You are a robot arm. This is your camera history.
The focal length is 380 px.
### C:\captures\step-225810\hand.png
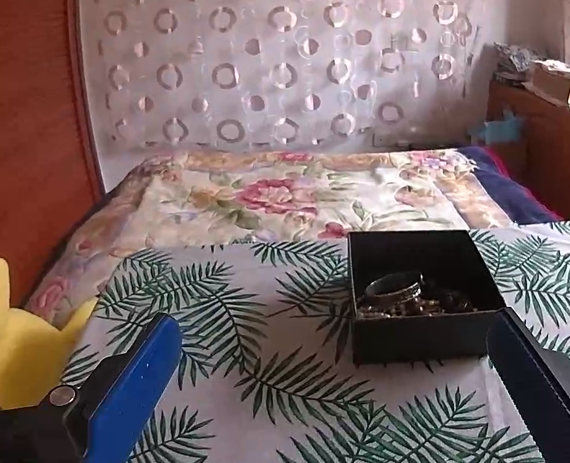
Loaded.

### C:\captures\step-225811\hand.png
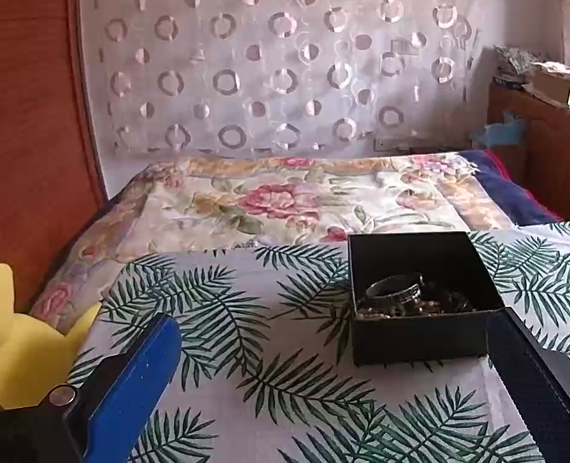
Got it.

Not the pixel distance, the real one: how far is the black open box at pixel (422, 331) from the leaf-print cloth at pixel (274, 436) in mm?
around 141 millimeters
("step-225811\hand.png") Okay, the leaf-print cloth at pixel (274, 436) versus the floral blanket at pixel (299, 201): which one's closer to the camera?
the leaf-print cloth
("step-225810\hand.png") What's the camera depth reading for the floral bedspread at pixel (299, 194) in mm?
around 1235 millimeters
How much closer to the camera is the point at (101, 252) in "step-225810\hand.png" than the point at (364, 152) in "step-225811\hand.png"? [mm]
1342 millimeters
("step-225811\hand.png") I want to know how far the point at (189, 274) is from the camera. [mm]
around 442 millimeters
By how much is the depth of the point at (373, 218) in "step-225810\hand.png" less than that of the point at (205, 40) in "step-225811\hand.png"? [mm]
808 millimeters
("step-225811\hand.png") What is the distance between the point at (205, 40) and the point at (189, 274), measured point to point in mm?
around 1827 millimeters
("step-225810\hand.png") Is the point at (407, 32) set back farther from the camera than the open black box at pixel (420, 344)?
yes
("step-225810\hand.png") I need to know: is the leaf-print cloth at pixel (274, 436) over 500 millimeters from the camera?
no
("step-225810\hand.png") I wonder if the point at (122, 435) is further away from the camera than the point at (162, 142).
no
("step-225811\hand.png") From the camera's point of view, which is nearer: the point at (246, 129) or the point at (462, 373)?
the point at (462, 373)
